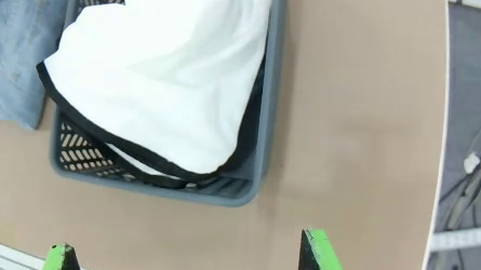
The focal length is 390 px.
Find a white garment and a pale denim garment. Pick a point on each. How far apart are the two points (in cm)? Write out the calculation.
White garment: pixel (158, 67), depth ≈ 33.1 cm
Pale denim garment: pixel (21, 26), depth ≈ 49.5 cm
Difference in the image plane ≈ 24.3 cm
Depth difference = 49.5 − 33.1 = 16.4 cm
Total distance = √(difference in the image plane² + depth difference²) = √(24.3² + 16.4²) = 29.3 cm
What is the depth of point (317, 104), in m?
0.439
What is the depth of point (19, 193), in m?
0.562
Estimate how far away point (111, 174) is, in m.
0.399
